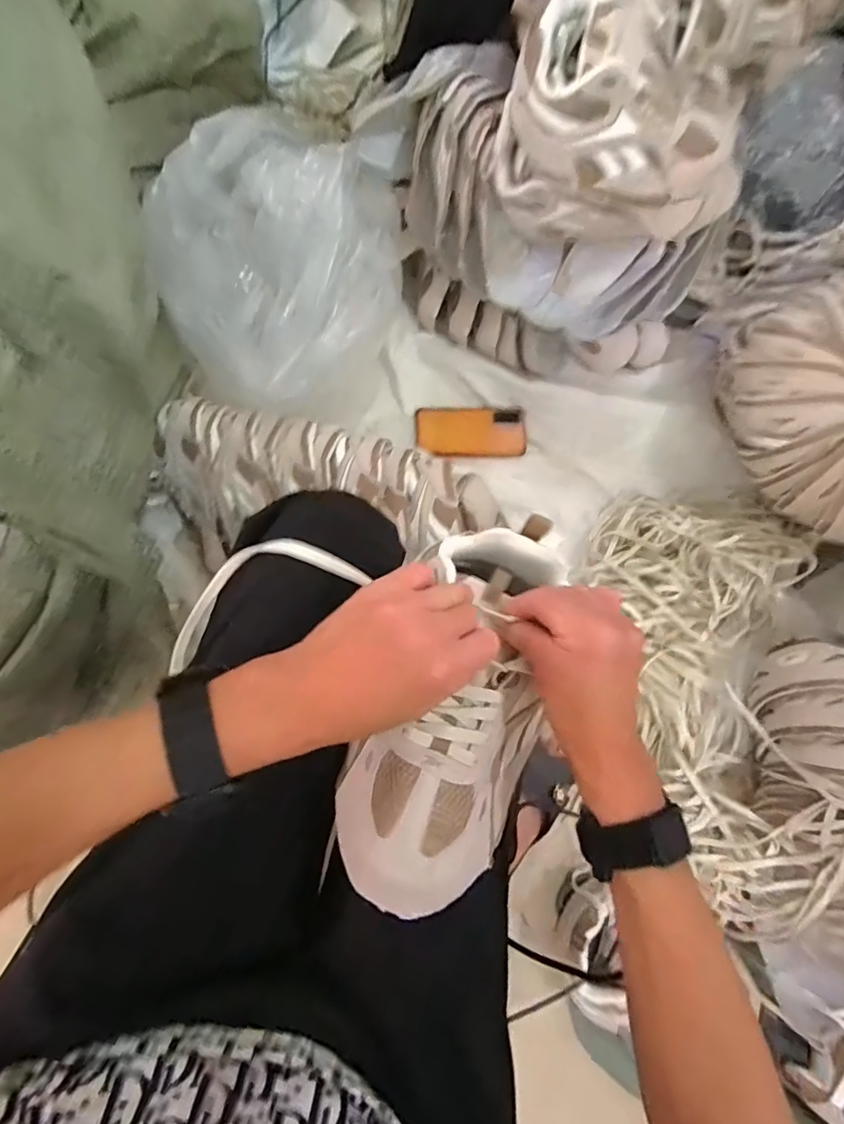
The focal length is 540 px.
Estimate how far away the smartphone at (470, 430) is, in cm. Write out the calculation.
Edges: (414, 433), (526, 433)
Real size across the view ≈ 17.0 cm
Apparent size = 526 − 414 = 112 px
Depth = focal length × real size ÷ apparent size = 540 × 17.0 ÷ 112 = 82.0 cm
